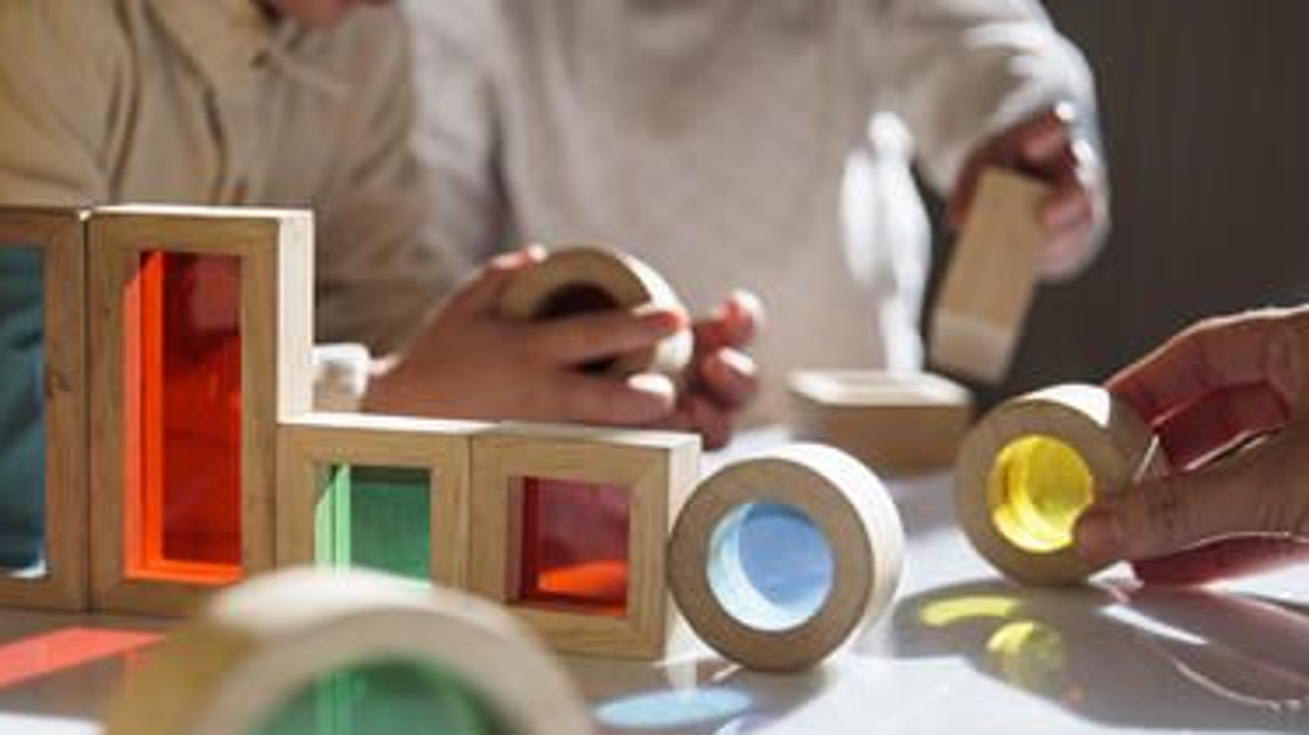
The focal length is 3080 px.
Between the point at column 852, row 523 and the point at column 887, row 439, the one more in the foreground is the point at column 852, row 523.
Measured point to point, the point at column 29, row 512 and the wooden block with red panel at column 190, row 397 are 7.5 cm apart.
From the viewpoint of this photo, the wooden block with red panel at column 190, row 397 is 108.7 cm away.
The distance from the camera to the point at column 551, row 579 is 107.1 cm.
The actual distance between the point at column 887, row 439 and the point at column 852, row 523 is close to 41.5 cm.
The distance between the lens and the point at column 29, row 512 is 110.7 cm.
